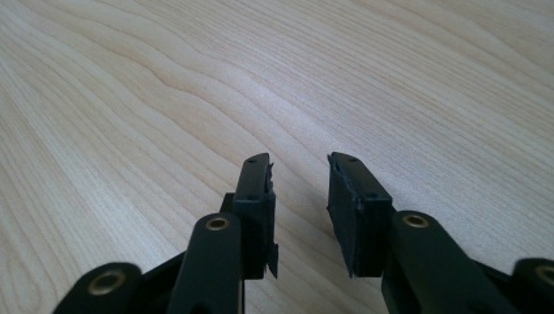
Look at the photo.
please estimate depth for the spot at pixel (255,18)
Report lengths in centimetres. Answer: 17 cm
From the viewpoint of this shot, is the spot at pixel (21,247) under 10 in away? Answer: yes
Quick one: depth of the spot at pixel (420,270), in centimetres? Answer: 5 cm
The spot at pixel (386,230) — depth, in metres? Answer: 0.07 m
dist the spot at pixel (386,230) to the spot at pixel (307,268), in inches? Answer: 2 in
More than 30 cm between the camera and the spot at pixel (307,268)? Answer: no
